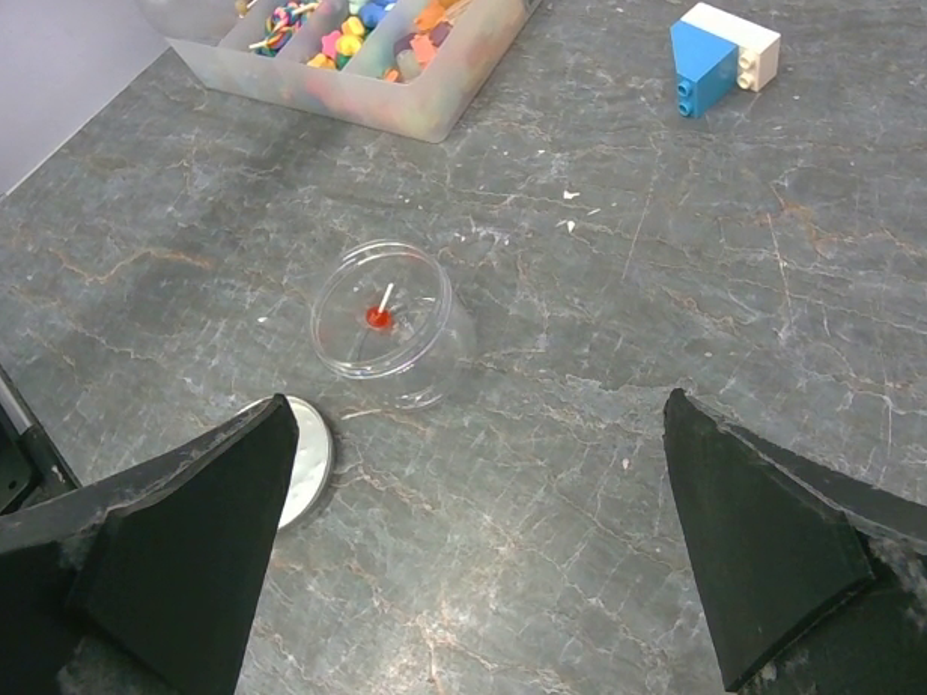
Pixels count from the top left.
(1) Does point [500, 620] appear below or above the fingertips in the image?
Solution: below
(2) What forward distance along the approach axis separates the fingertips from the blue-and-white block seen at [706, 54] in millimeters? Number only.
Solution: 312
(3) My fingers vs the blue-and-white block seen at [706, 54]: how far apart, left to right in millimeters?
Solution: 141 right
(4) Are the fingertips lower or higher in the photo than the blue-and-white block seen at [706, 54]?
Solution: lower
